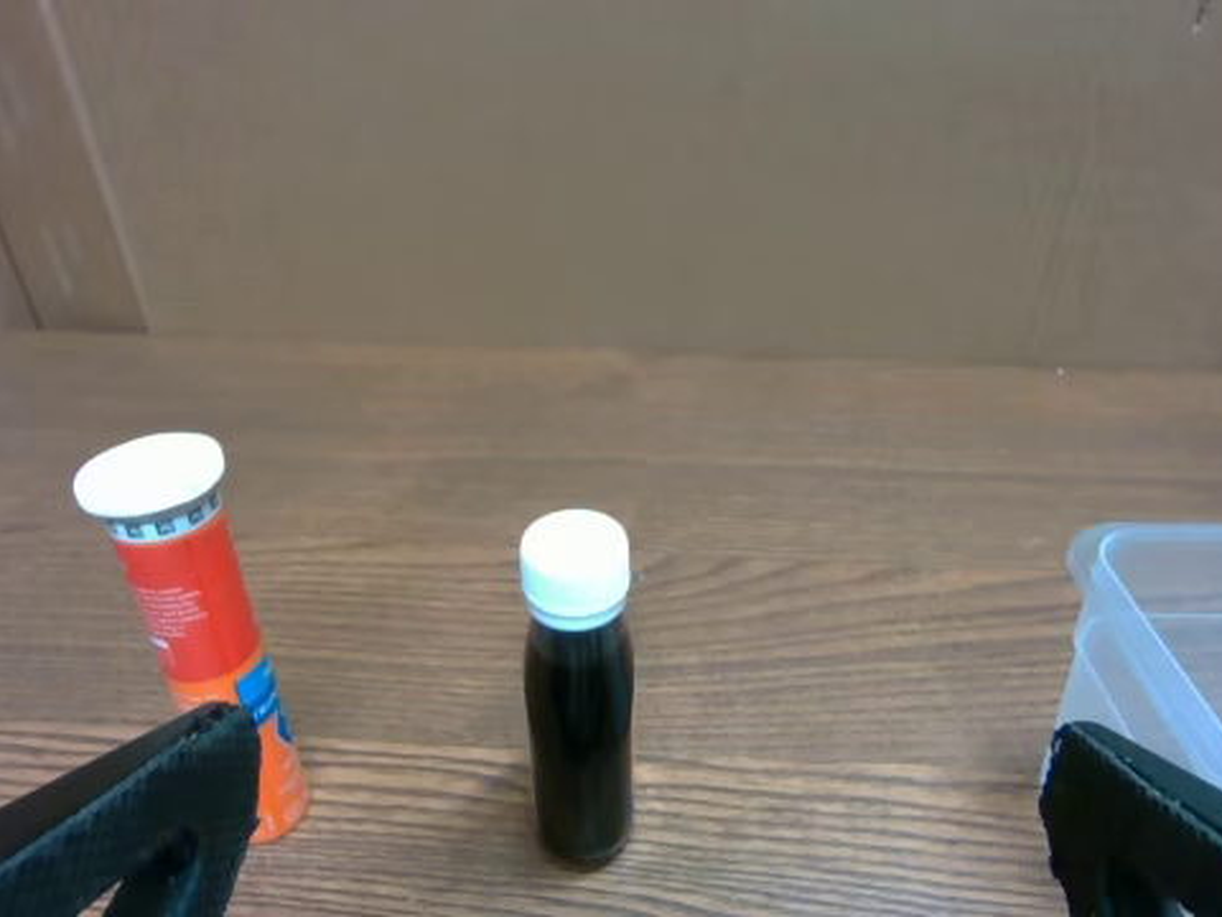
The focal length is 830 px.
Operator: the black bottle at 584,686, width
I need it in millimetres.
Robot: 29 mm.
Operator: What's the distance from my viewpoint to the black bottle at 584,686 in millimetres?
Robot: 220 mm.
Operator: Camera-to-orange bottle at 194,632 range in millimetres?
Robot: 219 mm.
